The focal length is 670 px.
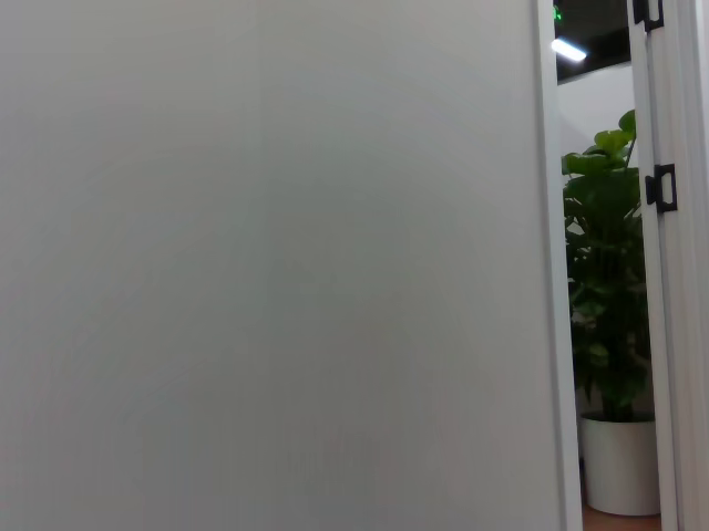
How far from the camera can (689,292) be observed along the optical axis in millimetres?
1623

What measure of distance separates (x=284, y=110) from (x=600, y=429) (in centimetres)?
214.8

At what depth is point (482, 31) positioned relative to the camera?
3.145 ft

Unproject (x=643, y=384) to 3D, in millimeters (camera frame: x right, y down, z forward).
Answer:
(1059, 444, 2553)

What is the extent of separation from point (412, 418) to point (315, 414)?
0.527 ft

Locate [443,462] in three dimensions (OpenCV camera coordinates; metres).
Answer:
(0.104, 0.251, 0.861)

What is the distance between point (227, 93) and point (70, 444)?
1.118 ft

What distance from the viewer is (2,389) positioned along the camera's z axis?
496mm

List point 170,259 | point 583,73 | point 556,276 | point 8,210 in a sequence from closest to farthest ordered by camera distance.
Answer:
point 8,210, point 170,259, point 556,276, point 583,73

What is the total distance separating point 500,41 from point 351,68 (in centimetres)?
33.0

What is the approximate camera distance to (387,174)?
2.631 ft

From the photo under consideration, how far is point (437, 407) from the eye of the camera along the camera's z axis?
33.67 inches

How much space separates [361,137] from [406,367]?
281 mm

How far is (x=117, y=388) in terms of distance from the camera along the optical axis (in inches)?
21.95

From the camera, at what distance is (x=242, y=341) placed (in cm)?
64.6

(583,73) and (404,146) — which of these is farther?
(583,73)

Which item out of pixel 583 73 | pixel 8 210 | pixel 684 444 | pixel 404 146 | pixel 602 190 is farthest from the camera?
pixel 583 73

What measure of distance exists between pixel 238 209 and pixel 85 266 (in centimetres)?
15.7

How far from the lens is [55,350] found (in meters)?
0.524

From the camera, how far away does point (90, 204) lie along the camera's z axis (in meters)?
0.547

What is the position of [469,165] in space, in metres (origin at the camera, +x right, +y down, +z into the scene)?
(0.147, -0.140, 0.925)

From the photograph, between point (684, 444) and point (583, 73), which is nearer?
point (684, 444)

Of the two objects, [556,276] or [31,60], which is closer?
[31,60]
